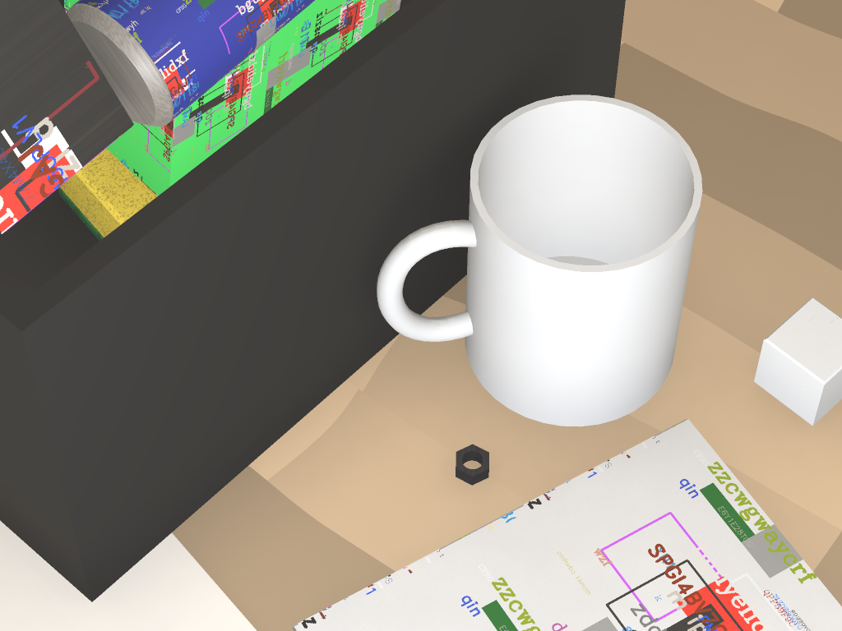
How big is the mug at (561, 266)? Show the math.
Physical size ≈ 12.9 cm
Edge pixels: (481, 383), (663, 120)
Size in the image = √((663 − 481)² + (383 − 120)²) = 320 px
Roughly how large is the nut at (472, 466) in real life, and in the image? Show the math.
Physical size ≈ 1.6 cm
Edge pixels: (472, 444), (472, 485)
Size in the image = 485 − 444 = 41 px
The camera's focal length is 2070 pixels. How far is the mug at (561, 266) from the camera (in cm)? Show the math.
Distance from the camera = focal length × physical size ÷ size in the image = 2070 × 12.9 ÷ 320 = 83.4 cm
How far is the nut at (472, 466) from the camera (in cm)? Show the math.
Distance from the camera = focal length × physical size ÷ size in the image = 2070 × 1.6 ÷ 41 = 80.8 cm
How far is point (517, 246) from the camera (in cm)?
74.1
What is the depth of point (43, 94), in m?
0.700
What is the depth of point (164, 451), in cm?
74.1
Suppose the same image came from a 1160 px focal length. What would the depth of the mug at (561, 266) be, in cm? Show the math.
Distance from the camera = focal length × physical size ÷ size in the image = 1160 × 12.9 ÷ 320 = 46.8 cm
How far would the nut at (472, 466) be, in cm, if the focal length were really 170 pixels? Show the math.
Distance from the camera = focal length × physical size ÷ size in the image = 170 × 1.6 ÷ 41 = 6.6 cm
